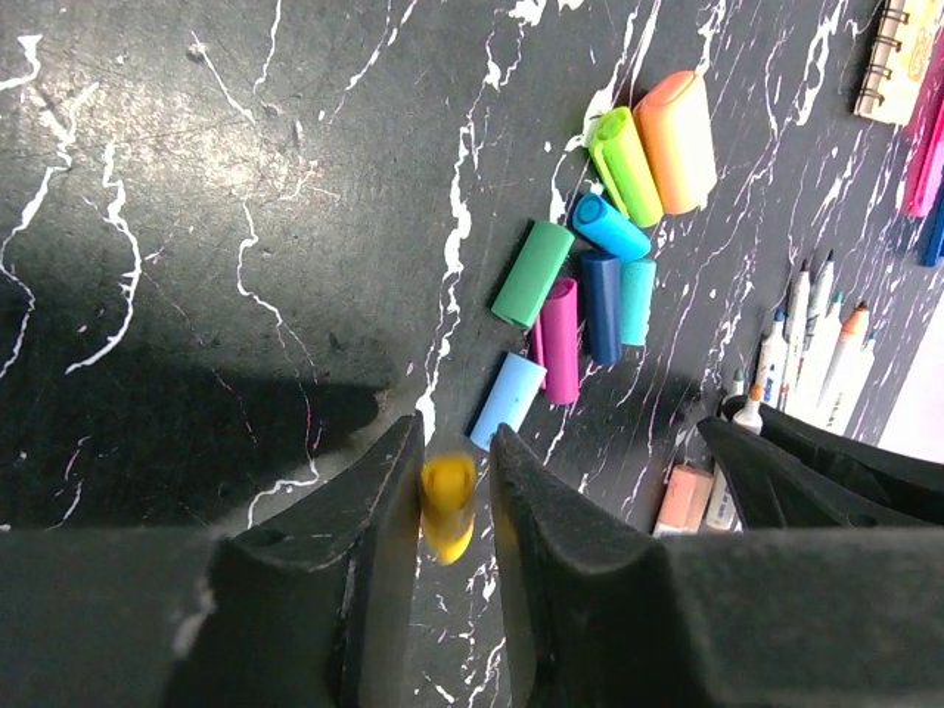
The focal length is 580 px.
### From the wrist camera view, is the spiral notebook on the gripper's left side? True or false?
false

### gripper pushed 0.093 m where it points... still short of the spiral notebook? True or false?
true

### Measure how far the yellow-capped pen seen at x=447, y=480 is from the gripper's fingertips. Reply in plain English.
About 0.016 m straight-line.

